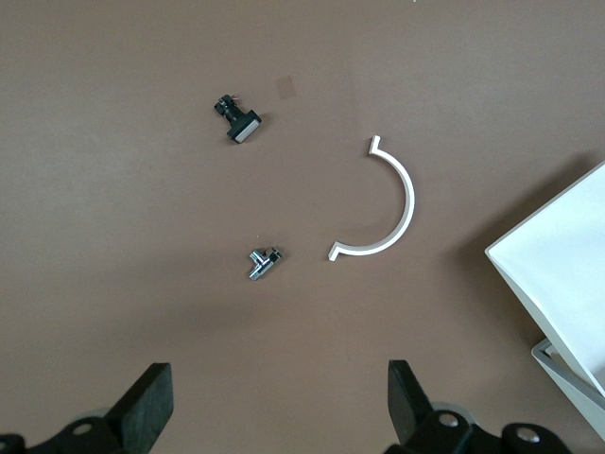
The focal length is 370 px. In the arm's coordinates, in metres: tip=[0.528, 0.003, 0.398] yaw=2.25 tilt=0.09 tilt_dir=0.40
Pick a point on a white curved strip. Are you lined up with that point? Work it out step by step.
White curved strip: at (338, 248)
Spot straight below the gripper: (305, 225)
Offset right in the picture ≈ 0.050 m
Offset up in the picture ≈ -0.034 m
Picture right, in the arm's axes = (cos(yaw), sin(yaw)) = (cos(2.25), sin(2.25)) = (-0.628, 0.778)
Picture up, in the arm's axes = (-sin(yaw), cos(yaw)) = (-0.778, -0.628)
Move = offset right × picture right + offset up × picture up = 0.050 × (-0.628, 0.778) + (-0.034) × (-0.778, -0.628) = (-0.005, 0.060) m
Target = tip + move = (0.528, 0.003) + (-0.005, 0.060) = (0.523, 0.063) m
Length of the move = √((-0.005)² + 0.060²) = 0.060 m
Lined up (within 0.02 m)? 0.060 ≥ 0.02, so no
